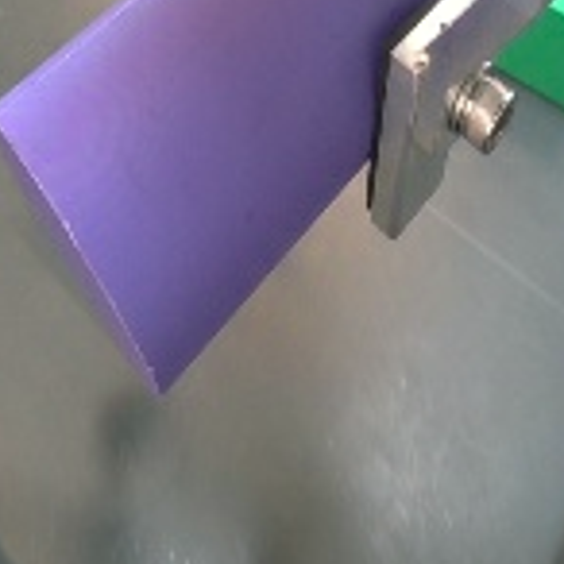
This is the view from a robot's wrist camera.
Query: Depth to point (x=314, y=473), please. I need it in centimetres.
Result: 29.1
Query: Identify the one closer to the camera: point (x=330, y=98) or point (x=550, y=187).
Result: point (x=330, y=98)
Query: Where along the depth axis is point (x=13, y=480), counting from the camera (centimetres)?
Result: 29.8
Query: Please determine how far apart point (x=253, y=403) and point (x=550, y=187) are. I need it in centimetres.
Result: 19.4
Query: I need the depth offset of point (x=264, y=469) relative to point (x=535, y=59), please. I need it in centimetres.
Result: -6.3
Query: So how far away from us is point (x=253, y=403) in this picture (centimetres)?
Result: 30.6
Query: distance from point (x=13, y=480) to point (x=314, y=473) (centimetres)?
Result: 14.6
